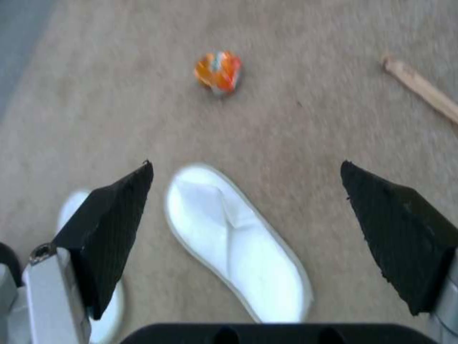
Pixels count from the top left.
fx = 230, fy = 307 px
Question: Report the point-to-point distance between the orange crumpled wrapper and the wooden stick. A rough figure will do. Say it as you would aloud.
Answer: Thirty-two centimetres.

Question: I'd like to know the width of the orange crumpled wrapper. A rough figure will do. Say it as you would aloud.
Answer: Nine centimetres.

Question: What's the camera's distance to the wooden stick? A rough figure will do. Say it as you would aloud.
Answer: Thirty-two centimetres.

